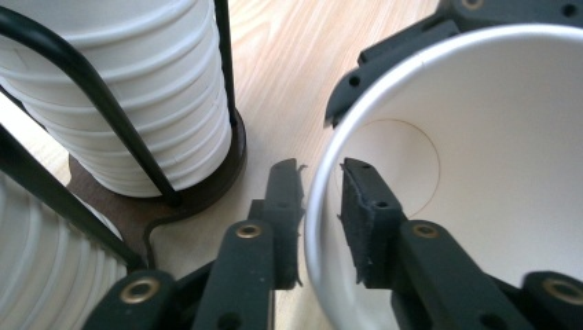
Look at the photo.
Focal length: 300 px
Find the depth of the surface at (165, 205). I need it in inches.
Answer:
Approximately 6.6 in.
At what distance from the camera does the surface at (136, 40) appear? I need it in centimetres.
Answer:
Approximately 9.2 cm.
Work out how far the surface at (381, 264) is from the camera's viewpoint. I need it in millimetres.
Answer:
Approximately 73 mm.
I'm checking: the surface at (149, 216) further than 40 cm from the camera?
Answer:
No.
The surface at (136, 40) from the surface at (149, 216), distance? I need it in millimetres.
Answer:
Approximately 105 mm.
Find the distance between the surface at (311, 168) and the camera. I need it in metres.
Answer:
Approximately 0.205 m.
